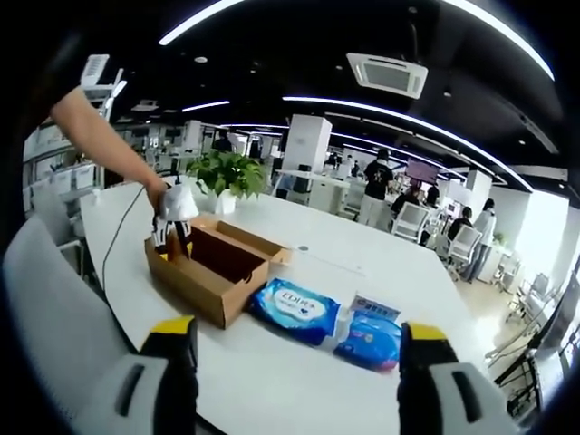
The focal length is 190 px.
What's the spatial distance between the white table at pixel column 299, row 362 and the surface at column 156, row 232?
approximately 384 mm
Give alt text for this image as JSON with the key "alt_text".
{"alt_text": "Wide-angle view of a white office table with an open cardboard box, blue packages and a green plant, with people in the background."}
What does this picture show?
A fisheye view of a white table in a busy open-plan office, with a cardboard box, blue packs of wipes and a potted plant, while a person's arm holds a gripper device over the box.
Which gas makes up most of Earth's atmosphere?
Nitrogen
